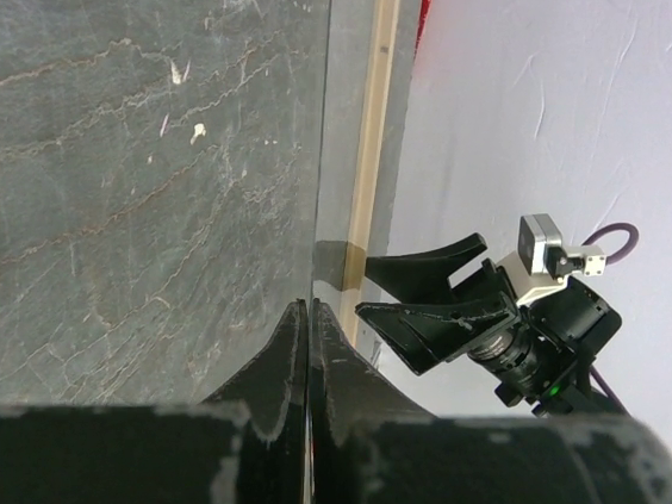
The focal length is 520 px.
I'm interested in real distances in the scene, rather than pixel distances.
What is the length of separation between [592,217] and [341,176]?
42.9 centimetres

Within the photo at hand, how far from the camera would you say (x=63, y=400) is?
14.7cm

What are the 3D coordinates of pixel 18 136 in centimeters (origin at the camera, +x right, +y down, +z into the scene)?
(-7.4, -2.7, 11.6)

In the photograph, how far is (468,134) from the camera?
2.265 ft

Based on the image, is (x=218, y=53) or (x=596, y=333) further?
(x=596, y=333)

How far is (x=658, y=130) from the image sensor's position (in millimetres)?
627

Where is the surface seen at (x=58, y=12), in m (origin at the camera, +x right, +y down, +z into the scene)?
(-0.066, -0.057, 0.120)

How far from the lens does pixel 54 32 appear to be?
120 millimetres

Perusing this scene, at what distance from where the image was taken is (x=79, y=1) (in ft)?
0.413

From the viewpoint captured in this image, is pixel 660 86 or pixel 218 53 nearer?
pixel 218 53

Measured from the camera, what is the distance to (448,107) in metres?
0.688

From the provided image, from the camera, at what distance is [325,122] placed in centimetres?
34.0

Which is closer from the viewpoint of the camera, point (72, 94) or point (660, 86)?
point (72, 94)

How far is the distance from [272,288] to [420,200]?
0.474 meters

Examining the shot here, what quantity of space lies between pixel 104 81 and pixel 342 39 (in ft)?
0.758

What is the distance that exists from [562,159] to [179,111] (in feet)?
1.976

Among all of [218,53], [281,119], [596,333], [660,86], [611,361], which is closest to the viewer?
[218,53]

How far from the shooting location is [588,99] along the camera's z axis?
0.638 metres

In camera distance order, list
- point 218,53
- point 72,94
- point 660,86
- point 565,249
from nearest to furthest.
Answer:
point 72,94, point 218,53, point 565,249, point 660,86

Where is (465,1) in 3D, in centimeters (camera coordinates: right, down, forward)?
(16.1, -31.2, 64.5)

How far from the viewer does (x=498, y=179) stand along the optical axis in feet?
2.287

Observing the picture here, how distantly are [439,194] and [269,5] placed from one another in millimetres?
528

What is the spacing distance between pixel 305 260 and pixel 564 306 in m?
0.271
